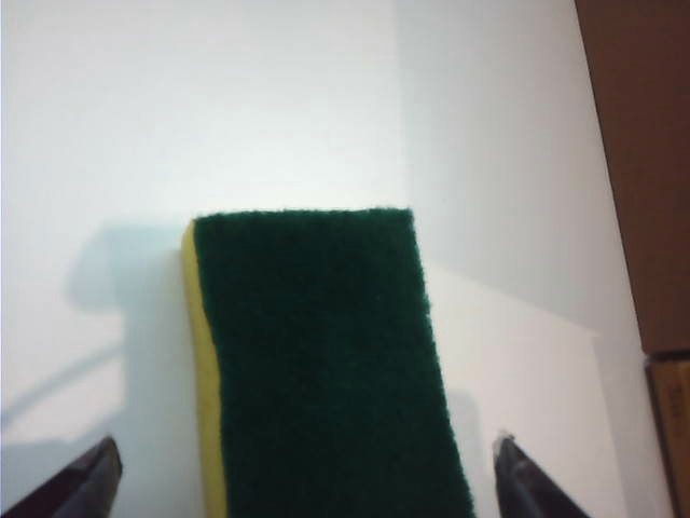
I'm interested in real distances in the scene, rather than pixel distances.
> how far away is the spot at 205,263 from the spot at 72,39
8.9 cm
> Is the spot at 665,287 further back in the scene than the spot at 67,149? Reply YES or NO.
YES
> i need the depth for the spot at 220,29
17.5 cm
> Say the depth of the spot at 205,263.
12.5 cm
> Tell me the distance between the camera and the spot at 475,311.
19.5 cm
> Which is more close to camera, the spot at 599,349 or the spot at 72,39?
the spot at 72,39
